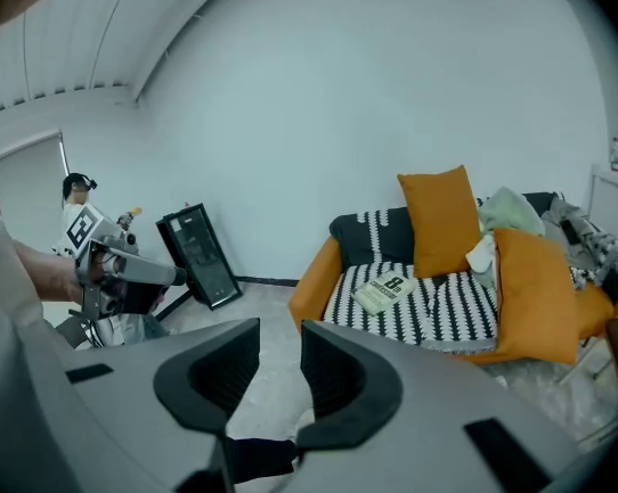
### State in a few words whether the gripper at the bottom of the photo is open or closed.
Open, with a gap between the jaws.

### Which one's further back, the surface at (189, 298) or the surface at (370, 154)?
Farther: the surface at (189, 298)

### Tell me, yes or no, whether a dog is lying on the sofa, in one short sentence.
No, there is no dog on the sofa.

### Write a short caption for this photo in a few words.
Gripper view of a cluttered room

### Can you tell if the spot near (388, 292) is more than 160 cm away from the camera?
no

